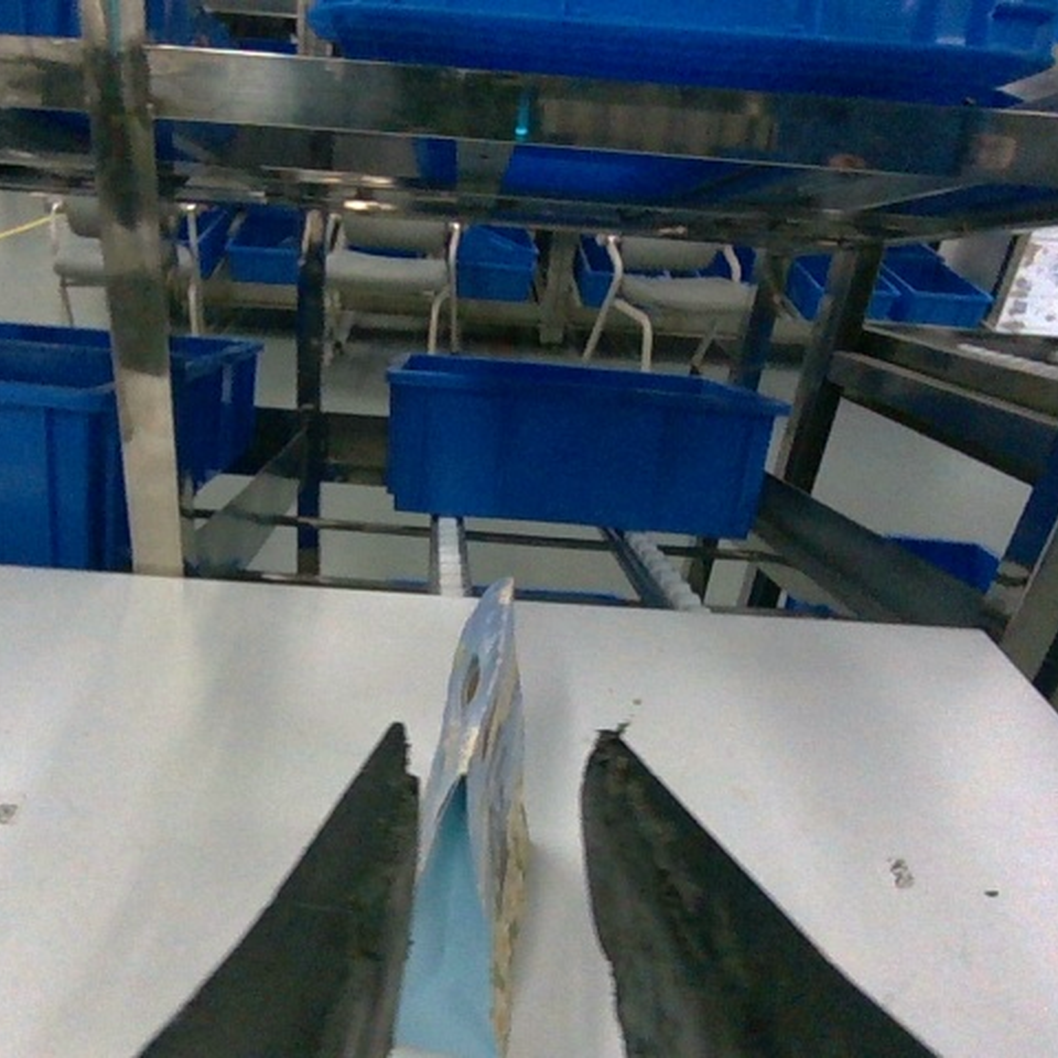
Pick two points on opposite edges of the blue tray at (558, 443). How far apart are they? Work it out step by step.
Physical span ≈ 44.9 cm
Endpoints: (388, 430), (764, 460)
Apparent span = √((764 - 388)² + (460 - 430)²) = 377 px
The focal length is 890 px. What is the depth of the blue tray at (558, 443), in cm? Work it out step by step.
Depth = focal length · physical span / apparent span = 890 · 44.9 / 377 = 106.0 cm
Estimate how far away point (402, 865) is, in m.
0.081
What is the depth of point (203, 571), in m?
0.796
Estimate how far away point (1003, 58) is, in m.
0.482
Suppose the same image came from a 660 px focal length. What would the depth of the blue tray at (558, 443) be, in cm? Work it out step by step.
Depth = focal length · physical span / apparent span = 660 · 44.9 / 377 = 78.6 cm
